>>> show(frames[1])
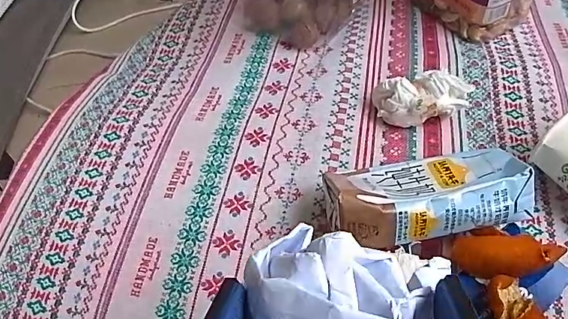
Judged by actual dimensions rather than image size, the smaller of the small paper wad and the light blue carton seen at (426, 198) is the small paper wad.
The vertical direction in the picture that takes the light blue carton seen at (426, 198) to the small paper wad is up.
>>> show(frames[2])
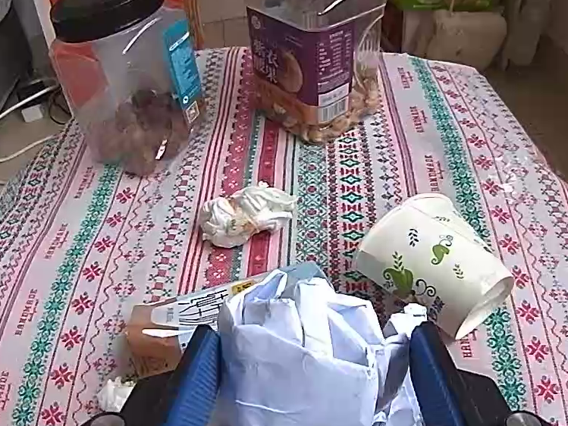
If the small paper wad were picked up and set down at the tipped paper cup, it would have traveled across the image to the right.
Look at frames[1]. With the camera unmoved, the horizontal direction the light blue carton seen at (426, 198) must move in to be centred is left.
